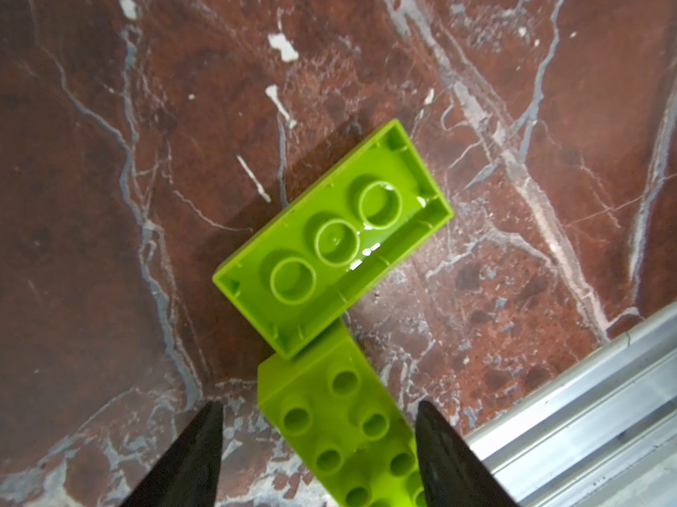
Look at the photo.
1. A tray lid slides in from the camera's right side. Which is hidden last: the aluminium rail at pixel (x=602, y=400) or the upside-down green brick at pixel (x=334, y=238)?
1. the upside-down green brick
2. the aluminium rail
1
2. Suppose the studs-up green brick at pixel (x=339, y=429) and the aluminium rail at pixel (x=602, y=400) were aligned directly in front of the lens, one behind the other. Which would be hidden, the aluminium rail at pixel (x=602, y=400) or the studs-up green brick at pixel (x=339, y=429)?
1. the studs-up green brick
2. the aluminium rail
2
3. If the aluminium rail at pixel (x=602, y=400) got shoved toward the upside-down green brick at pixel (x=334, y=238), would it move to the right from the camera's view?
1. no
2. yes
1
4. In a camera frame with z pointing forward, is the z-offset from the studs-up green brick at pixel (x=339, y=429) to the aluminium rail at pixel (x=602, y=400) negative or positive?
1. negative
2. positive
2
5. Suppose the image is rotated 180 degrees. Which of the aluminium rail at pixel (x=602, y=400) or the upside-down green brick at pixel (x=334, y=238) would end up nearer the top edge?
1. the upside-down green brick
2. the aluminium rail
2
